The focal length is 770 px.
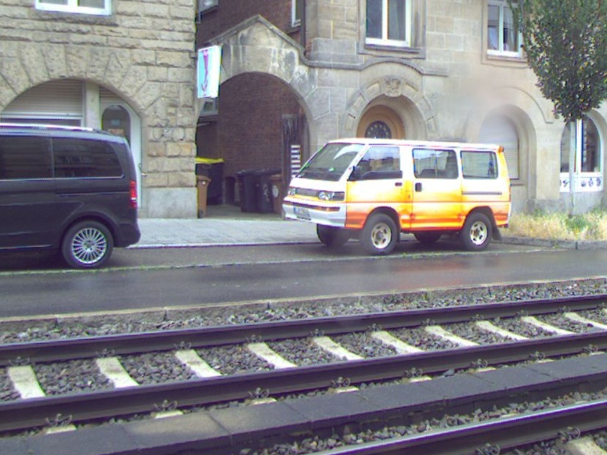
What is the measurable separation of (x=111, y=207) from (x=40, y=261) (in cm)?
121

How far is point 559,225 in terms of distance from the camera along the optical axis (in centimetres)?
1570

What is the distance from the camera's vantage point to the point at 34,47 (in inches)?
578

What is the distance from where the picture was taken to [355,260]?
1297cm

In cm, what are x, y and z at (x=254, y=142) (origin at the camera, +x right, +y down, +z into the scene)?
(-128, -219, 2059)

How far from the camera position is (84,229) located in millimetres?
10790

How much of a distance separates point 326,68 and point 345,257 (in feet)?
21.0

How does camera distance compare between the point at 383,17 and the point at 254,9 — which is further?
the point at 254,9

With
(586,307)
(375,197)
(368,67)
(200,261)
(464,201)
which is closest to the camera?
(586,307)

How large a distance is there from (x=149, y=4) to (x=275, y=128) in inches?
197

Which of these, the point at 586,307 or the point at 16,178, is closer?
the point at 586,307

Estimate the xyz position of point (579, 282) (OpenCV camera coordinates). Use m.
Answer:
(3.56, 0.68, 9.88)

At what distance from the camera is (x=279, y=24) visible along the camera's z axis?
19030 millimetres

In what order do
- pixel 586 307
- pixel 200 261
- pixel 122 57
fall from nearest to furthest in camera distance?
pixel 586 307, pixel 200 261, pixel 122 57

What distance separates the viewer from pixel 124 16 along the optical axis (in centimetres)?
1541

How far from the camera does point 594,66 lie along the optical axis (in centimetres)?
1631

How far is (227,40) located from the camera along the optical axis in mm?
16600

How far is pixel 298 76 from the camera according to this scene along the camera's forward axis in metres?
17.5

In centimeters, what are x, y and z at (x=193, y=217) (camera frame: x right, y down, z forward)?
(-223, -22, 1587)

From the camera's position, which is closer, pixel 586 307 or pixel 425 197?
pixel 586 307

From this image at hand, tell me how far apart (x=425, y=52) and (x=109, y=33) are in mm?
7902

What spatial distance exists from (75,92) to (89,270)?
6006 millimetres

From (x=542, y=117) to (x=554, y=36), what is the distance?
5676mm
